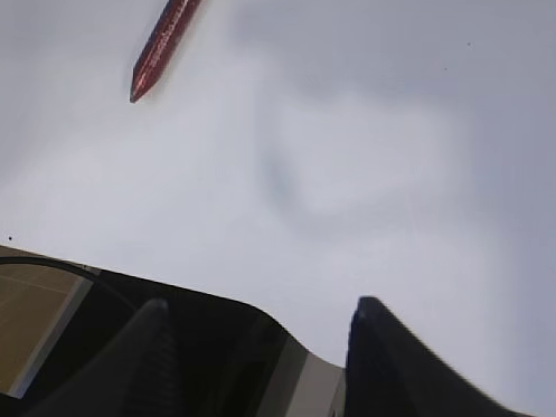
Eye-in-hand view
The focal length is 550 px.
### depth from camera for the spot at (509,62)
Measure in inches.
about 10.5 in

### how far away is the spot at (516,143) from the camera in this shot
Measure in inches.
about 10.8 in

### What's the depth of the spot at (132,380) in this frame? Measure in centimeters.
about 8.7 cm

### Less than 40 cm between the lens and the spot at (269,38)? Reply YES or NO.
YES

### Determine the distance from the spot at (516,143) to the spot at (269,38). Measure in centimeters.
about 13.5 cm

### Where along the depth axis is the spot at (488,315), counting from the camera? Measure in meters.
about 0.294 m

